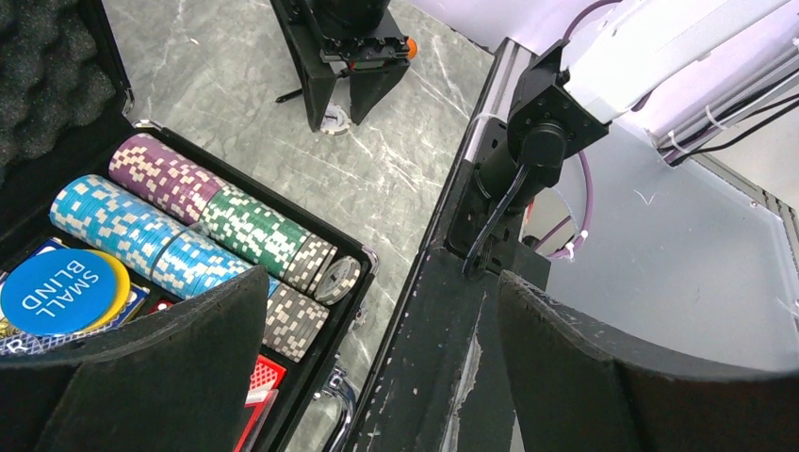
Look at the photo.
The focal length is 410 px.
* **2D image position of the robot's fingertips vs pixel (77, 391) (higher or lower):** higher
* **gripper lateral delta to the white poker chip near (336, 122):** left by 2.3 inches
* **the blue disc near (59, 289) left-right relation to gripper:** left
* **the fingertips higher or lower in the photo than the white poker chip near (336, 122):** lower
